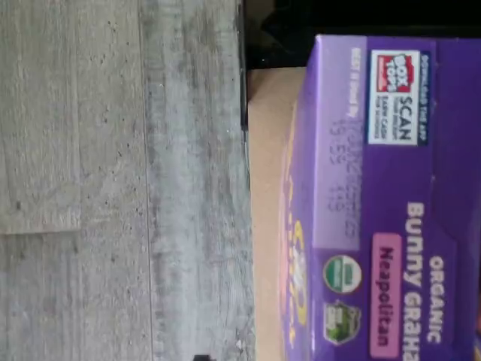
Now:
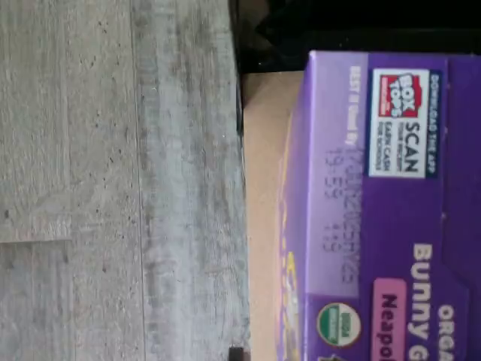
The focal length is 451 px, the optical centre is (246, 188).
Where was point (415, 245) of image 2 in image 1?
[409, 204]
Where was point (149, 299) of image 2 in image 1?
[156, 288]
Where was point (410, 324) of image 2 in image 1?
[405, 273]
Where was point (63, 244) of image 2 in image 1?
[73, 235]
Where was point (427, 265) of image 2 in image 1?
[419, 221]
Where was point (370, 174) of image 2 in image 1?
[370, 142]
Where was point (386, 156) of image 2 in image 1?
[383, 125]
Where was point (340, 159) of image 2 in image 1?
[343, 129]
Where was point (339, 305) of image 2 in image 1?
[342, 257]
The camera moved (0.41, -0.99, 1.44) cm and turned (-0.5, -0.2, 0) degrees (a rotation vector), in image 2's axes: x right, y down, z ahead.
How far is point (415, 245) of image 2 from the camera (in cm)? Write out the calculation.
In image 1: (409, 204)
Lens distortion: small
Without the rotation = (409, 204) rotated by (0.5, 0.2, 0) degrees = (411, 200)
Parallax in y = 200 - 245 = -45 px
Pixels from centre = 200 - 188 = 12 px
Depth = (focal length * move down - pixels from centre * move ahead) / parallax = (451 * (-0.99) - 12 * 1.44) / (-45) = (-446.49 - 17.28) / (-45) = -463.77 / (-45) = 10.3 cm
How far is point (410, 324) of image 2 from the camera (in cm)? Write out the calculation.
In image 1: (405, 273)
Lens distortion: small
Without the rotation = (405, 273) rotated by (0.5, 0.2, 0) degrees = (407, 269)
Parallax in y = 269 - 324 = -55 px
Pixels from centre = 269 - 188 = 81 px
Depth = (focal length * move down - pixels from centre * move ahead) / parallax = (451 * (-0.99) - 81 * 1.44) / (-55) = (-446.49 - 116.64) / (-55) = -563.13 / (-55) = 10.2 cm
